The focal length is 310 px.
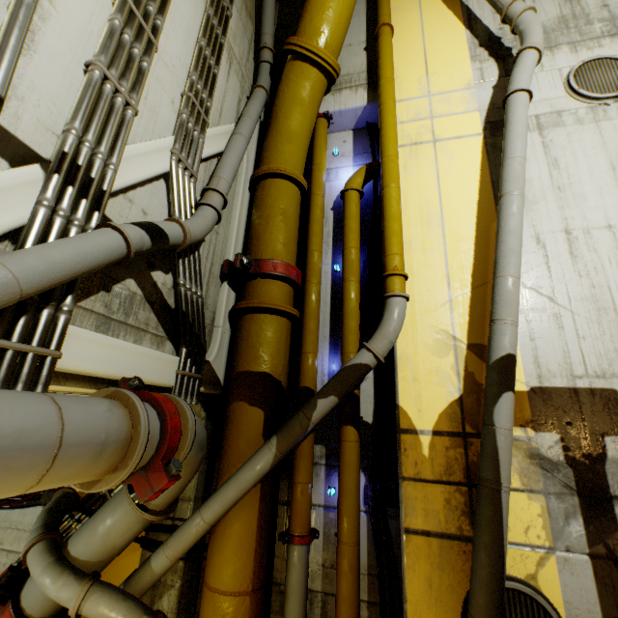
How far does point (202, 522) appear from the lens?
10.6 ft

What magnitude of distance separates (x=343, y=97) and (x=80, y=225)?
4.92 meters

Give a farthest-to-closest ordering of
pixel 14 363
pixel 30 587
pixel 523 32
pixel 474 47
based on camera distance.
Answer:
1. pixel 474 47
2. pixel 523 32
3. pixel 30 587
4. pixel 14 363

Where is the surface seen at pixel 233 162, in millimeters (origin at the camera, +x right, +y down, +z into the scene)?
(-976, -1884, 3979)

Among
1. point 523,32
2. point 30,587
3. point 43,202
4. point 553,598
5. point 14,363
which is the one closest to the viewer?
point 14,363

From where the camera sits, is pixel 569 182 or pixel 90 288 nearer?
pixel 90 288

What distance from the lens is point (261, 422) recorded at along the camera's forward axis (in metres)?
3.62

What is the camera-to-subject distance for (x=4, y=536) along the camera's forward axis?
4.13 m

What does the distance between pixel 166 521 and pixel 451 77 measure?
748cm

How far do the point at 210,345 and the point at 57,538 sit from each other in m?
2.49

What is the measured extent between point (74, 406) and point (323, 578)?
3.43 meters

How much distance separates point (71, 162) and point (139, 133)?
3.25ft

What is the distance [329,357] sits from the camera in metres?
4.34

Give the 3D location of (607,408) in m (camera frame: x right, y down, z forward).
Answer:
(2.96, 0.99, 3.06)

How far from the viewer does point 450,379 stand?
11.4ft

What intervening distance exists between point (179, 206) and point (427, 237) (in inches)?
121

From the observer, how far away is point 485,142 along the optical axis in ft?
14.4

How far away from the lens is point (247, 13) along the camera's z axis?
5.47m

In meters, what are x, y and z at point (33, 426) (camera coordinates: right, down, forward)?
(-1.31, 0.56, 1.47)

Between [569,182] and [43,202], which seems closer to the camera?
[43,202]

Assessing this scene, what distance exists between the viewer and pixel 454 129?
4.57 meters

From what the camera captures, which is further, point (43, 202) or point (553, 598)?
point (553, 598)

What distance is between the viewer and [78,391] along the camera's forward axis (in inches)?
125
